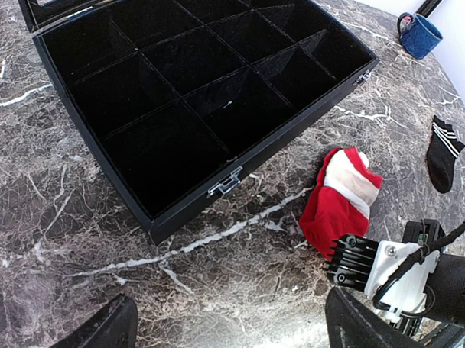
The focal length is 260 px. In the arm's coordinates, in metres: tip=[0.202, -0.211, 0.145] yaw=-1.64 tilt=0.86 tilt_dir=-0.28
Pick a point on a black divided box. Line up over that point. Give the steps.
Black divided box: pixel (185, 82)
Spot straight below the gripper: (194, 292)
Gap right in the picture ≈ -0.020 m
Gap up in the picture ≈ 0.220 m
Picture right, in the arm's axes = (cos(yaw), sin(yaw)) = (cos(-1.64), sin(-1.64)) = (-0.069, -0.998)
Picture up, in the arm's axes = (-sin(yaw), cos(yaw)) = (0.998, -0.069)
Move = gap right * picture right + gap up * picture up = -0.020 * (-0.069, -0.998) + 0.220 * (0.998, -0.069) = (0.221, 0.005) m
Target = tip + move = (0.202, -0.211) + (0.221, 0.005) = (0.423, -0.206) m
Distance to move = sqrt(0.221^2 + 0.005^2) = 0.221 m
Already lined up (within 0.02 m)? 0.221 >= 0.02, so no
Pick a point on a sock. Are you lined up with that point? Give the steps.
Sock: pixel (345, 191)
Spot straight below the gripper: (194, 292)
Gap right in the picture ≈ 0.156 m
Gap up in the picture ≈ 0.096 m
Picture right, in the arm's axes = (cos(yaw), sin(yaw)) = (cos(-1.64), sin(-1.64)) = (-0.069, -0.998)
Picture up, in the arm's axes = (-sin(yaw), cos(yaw)) = (0.998, -0.069)
Move = gap right * picture right + gap up * picture up = 0.156 * (-0.069, -0.998) + 0.096 * (0.998, -0.069) = (0.085, -0.162) m
Target = tip + move = (0.202, -0.211) + (0.085, -0.162) = (0.287, -0.373) m
Distance to move = sqrt(0.085^2 + (-0.162)^2) = 0.183 m
Lined up (within 0.02 m)? 0.183 >= 0.02, so no
